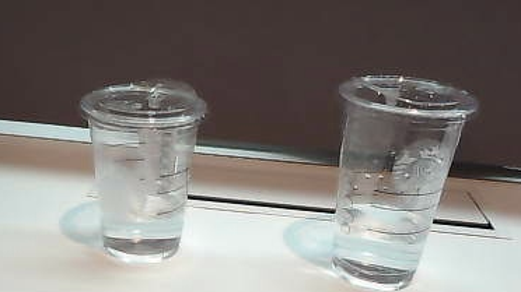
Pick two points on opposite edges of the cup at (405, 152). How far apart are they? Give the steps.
Physical size ≈ 15.9 cm
Opposite edges: (400, 287), (409, 78)
Size in pixels = √((409 - 400)² + (287 - 78)²) = 209 px
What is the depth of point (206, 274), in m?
0.494
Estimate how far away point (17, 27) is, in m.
0.704
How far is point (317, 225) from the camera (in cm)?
58.8
